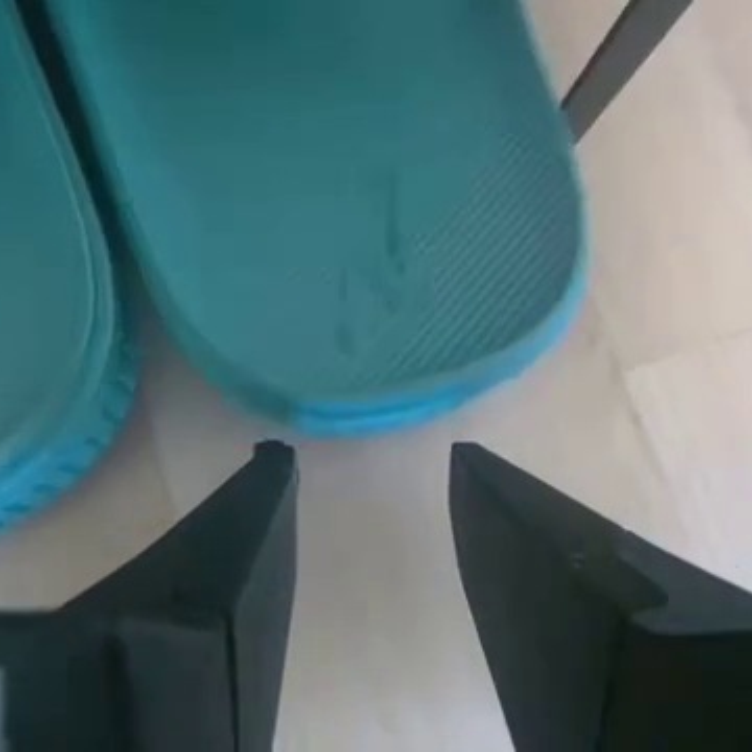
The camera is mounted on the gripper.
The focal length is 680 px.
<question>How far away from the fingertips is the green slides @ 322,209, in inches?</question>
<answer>~1.9 in</answer>
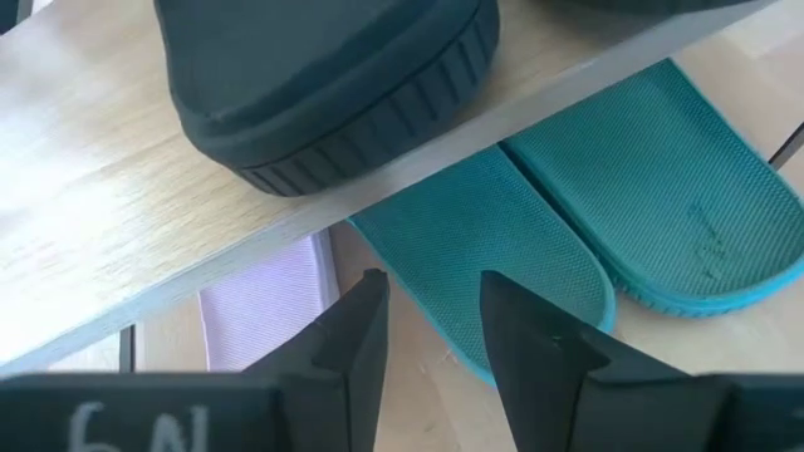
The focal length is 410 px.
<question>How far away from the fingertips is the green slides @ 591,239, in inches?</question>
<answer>~4.7 in</answer>
